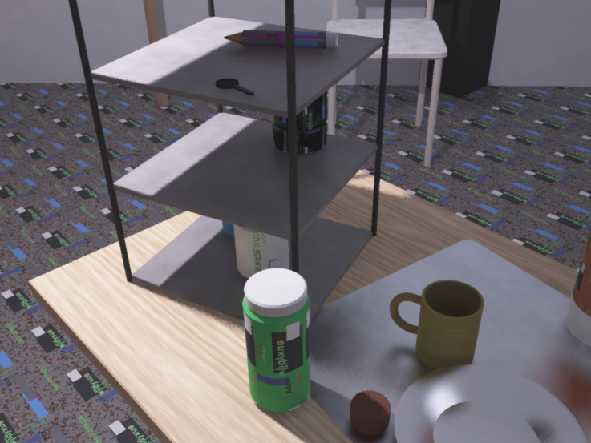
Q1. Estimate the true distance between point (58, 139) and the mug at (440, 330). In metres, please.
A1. 2.449 meters

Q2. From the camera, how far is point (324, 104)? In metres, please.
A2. 0.828 meters

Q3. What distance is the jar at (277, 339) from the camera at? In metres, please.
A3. 0.615 meters

